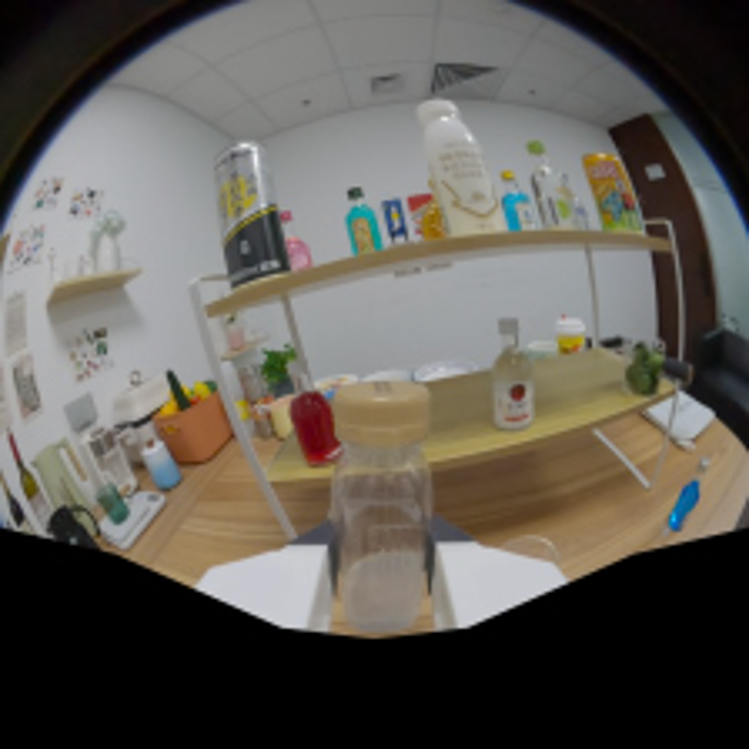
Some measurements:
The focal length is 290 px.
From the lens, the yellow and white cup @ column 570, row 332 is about 602 mm away.
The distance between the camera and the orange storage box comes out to 608 mm.
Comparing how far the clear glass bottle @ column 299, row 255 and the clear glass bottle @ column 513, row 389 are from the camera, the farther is the clear glass bottle @ column 299, row 255.
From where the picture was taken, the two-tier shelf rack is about 268 mm away.
